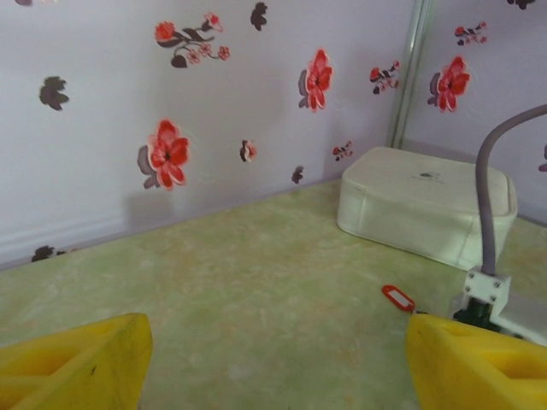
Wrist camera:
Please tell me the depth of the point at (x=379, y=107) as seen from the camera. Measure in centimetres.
81.7 cm from the camera.

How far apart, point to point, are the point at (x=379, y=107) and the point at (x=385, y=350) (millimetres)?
The distance is about 620 mm.

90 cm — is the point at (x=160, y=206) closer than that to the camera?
Yes.

